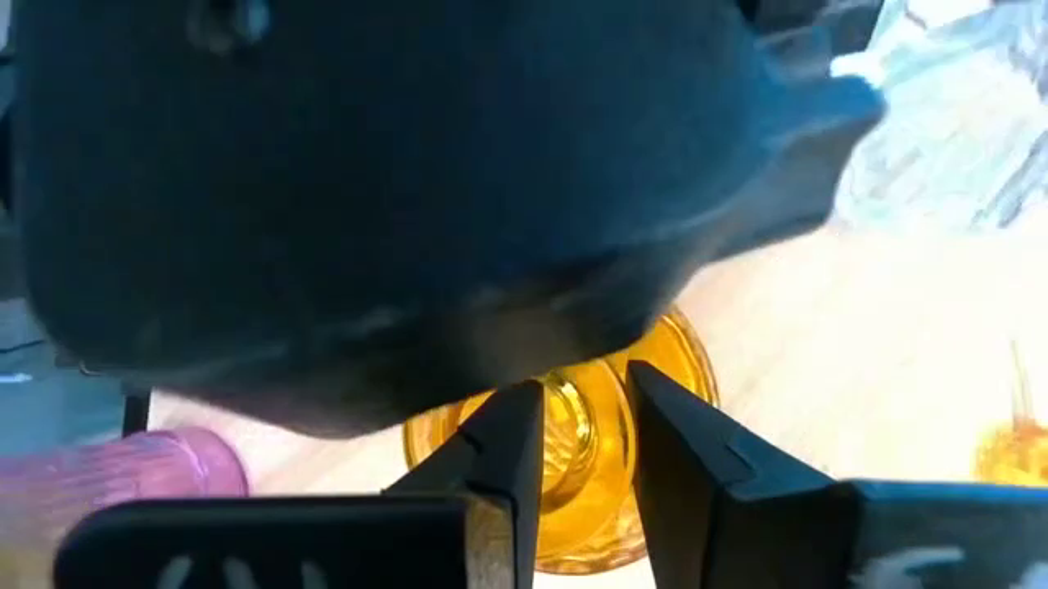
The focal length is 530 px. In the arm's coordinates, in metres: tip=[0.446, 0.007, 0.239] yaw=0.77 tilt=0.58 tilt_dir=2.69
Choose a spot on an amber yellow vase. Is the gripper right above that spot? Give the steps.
Amber yellow vase: at (595, 424)
Where the gripper would land: (586, 385)
Offset right in the image ≈ 0.002 m
Offset up in the image ≈ -0.008 m
Image right, in the arm's axes = (cos(yaw), sin(yaw)) = (cos(0.77), sin(0.77)) = (0.718, 0.696)
Image up, in the arm's axes = (-sin(yaw), cos(yaw)) = (-0.696, 0.718)
Move = offset right · image right + offset up · image up = 0.002 · (0.718, 0.696) + (-0.008) · (-0.696, 0.718) = (0.007, -0.004) m
Goal = tip + move = (0.446, 0.007) + (0.007, -0.004) = (0.453, 0.003) m
Distance to move = √(0.007² + (-0.004)²) = 0.008 m
Lined up (within 0.02 m)? 0.008 < 0.02, so yes
